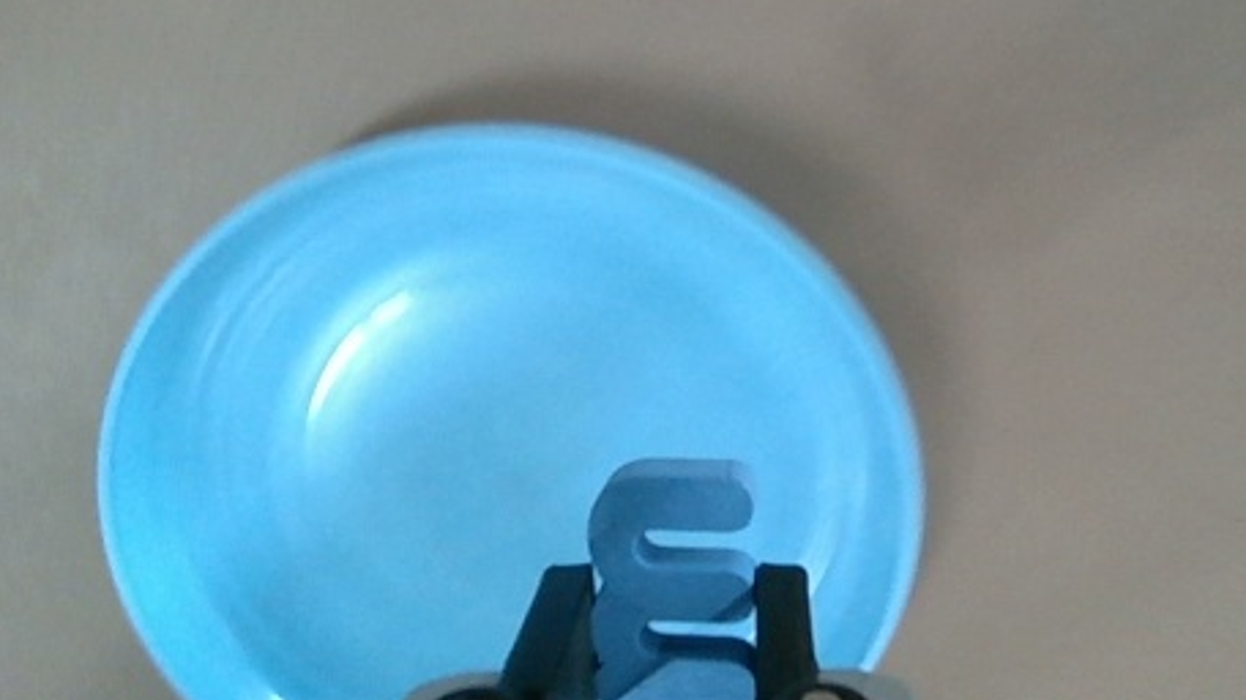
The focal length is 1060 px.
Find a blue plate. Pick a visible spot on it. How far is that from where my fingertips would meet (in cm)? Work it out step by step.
Where the fingertips would meet: at (674, 625), depth ~ 16.4 cm
Blue plate: at (383, 392), depth ~ 26.8 cm
Forward = object depth - fingertip depth = 26.8 - 16.4 = 10.4 cm
Right of the fingertips ~ -8.0 cm
Down from the fingertips ~ -2.0 cm
Distance = sqrt(forward**2 + right**2 + down**2) = sqrt(10.4**2 + (-8.0)**2 + (-2.0)**2) = 13.3 cm
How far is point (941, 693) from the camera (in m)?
0.306
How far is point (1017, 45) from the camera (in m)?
0.253
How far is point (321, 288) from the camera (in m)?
0.256
